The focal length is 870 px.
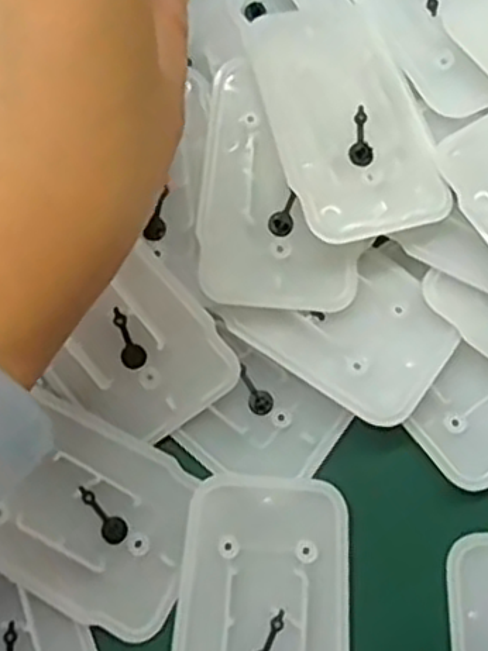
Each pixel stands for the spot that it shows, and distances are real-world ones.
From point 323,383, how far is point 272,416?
19 mm

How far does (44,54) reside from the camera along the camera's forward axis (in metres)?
0.148

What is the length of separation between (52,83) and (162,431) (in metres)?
0.115

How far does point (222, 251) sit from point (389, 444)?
0.231 ft

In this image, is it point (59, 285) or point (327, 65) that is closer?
point (59, 285)

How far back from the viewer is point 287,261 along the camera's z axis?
234 mm

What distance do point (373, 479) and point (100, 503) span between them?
73 mm

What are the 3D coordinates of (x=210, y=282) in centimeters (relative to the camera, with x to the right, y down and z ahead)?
(-0.9, -1.2, 23.1)

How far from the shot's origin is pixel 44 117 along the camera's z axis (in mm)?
149

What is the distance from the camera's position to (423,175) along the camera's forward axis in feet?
0.761

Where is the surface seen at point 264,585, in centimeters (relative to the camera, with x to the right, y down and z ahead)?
(0.5, 6.7, 23.6)

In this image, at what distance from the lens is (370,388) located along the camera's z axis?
0.768 ft

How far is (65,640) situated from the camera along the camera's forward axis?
0.758ft

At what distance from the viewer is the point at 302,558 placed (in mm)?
237

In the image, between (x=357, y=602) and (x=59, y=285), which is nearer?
(x=59, y=285)

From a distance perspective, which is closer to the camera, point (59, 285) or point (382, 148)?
point (59, 285)

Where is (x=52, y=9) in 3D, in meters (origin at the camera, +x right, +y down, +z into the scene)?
(-0.034, -0.056, 0.148)

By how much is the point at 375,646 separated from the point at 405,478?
0.043 metres

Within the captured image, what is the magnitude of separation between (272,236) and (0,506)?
0.099 metres

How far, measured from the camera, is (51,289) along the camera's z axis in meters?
0.152

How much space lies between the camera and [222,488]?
23.7 centimetres
